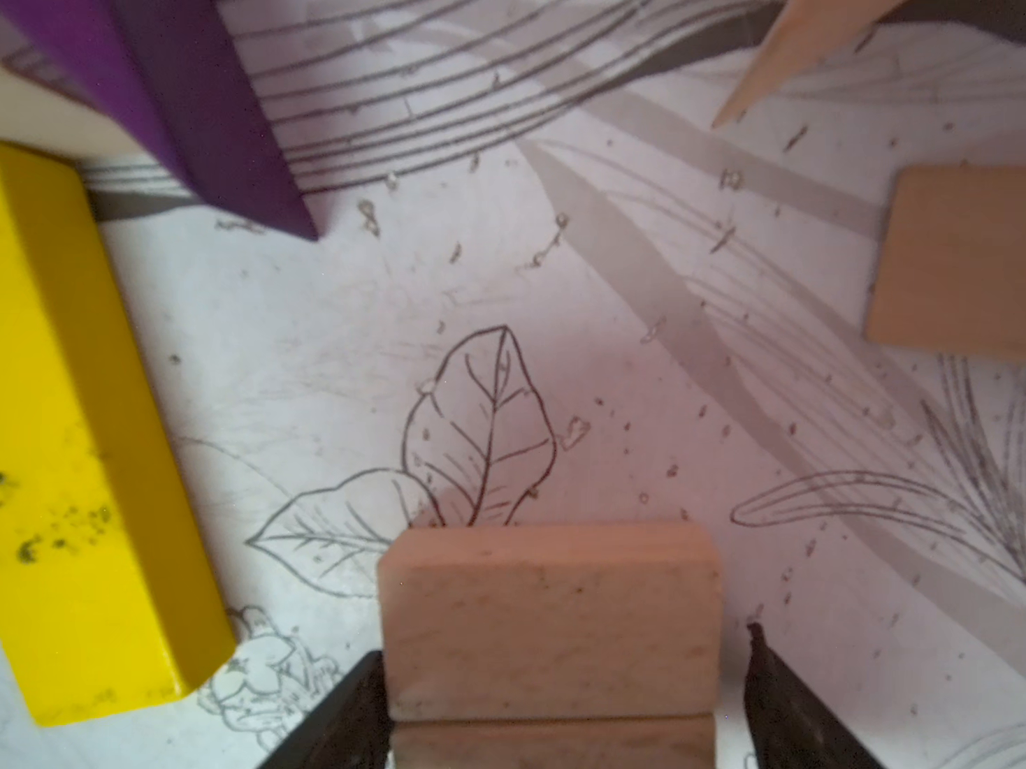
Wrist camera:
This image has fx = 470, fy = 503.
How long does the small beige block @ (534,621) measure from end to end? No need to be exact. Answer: It measures roughly 0.06 m.
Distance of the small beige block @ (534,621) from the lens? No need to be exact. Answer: About 0.08 m from the camera.
